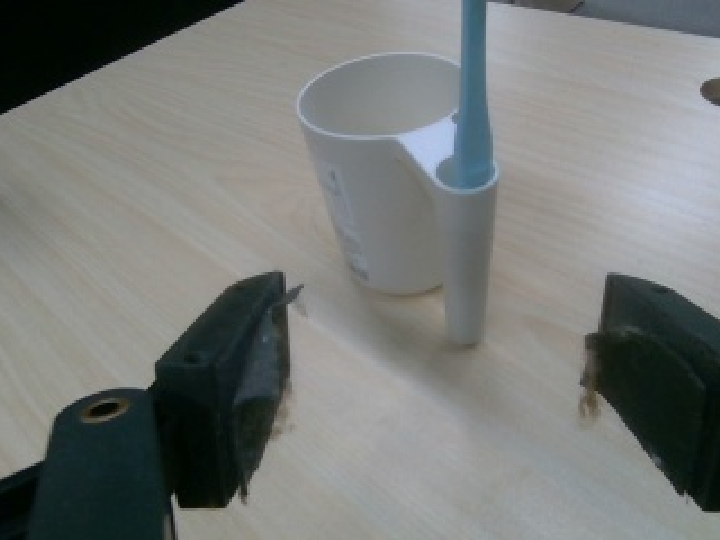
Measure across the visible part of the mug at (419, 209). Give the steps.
Actual size ≈ 14.2 cm
Edge pixels: (370, 56), (462, 343)
Apparent size = √((462 − 370)² + (343 − 56)²) = 301 px
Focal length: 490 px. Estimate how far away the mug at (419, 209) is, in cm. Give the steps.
Distance from the camera = focal length × actual size ÷ apparent size = 490 × 14.2 ÷ 301 = 23.1 cm
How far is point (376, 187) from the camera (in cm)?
20.4
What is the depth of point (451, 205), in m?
0.166
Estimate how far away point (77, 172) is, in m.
0.369
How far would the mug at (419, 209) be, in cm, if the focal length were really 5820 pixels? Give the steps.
Distance from the camera = focal length × actual size ÷ apparent size = 5820 × 14.2 ÷ 301 = 274.6 cm
